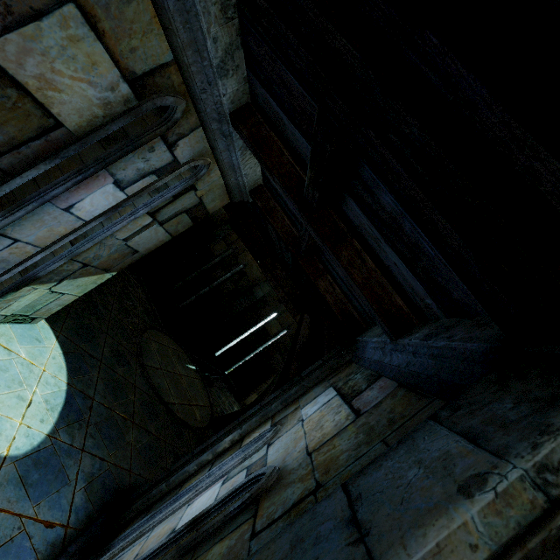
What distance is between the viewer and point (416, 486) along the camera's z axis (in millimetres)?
846

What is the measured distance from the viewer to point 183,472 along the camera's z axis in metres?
3.67

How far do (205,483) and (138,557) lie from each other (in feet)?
2.27

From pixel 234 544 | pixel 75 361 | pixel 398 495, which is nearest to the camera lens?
pixel 398 495

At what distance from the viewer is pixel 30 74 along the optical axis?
193 cm

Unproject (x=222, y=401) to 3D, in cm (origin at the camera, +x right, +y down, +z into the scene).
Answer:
(-212, 449, 1038)

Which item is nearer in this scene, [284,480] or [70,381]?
[284,480]

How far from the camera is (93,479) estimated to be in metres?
3.86

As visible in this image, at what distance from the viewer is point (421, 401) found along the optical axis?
1704 mm

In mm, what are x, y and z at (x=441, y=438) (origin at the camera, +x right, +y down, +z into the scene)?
(557, 548, 966)

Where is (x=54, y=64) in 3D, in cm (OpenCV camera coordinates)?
(-158, -151, 196)

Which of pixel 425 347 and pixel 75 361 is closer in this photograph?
pixel 425 347

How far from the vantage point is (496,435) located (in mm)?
830

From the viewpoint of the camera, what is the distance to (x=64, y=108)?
2223 mm

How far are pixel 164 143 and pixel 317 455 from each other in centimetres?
330

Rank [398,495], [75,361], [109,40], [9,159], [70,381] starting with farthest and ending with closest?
[75,361]
[70,381]
[9,159]
[109,40]
[398,495]

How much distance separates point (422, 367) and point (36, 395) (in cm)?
484

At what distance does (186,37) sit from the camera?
2.26 meters

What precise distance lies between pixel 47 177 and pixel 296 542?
3437 mm

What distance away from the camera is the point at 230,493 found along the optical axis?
84.8 inches

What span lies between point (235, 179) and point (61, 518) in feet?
15.7

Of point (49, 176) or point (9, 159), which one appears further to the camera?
point (49, 176)

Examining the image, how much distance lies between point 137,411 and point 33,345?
2281 millimetres
